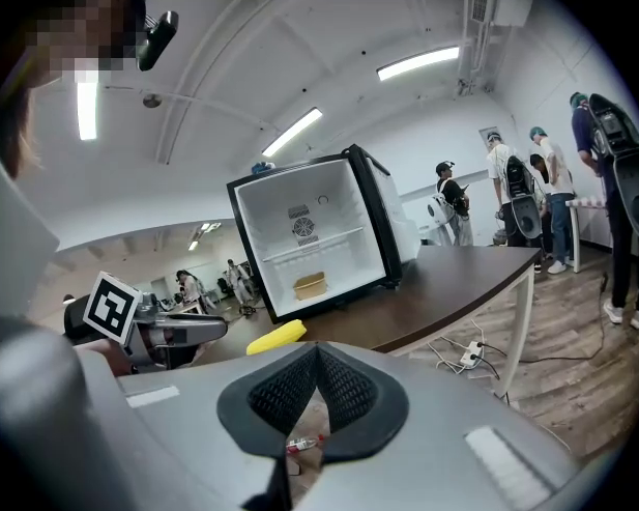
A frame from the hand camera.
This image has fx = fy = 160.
(1) Depth to the spot at pixel (181,303), please. [cm] Tell me briefly.
Solution: It's roughly 308.1 cm from the lens.
(2) Estimate the camera's range to the spot at pixel (326,268). [cm] Tell me briefly.
Solution: Somewhere near 69.5 cm.
(3) Please report the distance between the lens and the spot at pixel (432,359). [cm] Tell me briefly.
Solution: Its depth is about 83.3 cm.
(4) How far into the scene is the spot at pixel (190,257), counting from the camera, in cm? Tell me briefly.
Solution: I'd say 425.4 cm.
(5) Is the spot at pixel (436,353) or the spot at pixel (367,345) the nearer one? Tell me briefly.
Solution: The nearer one is the spot at pixel (367,345).
(6) How far away does the spot at pixel (405,147) sit from the point where this was shot, in cm? Tell me briefly.
Solution: Looks like 258.6 cm.
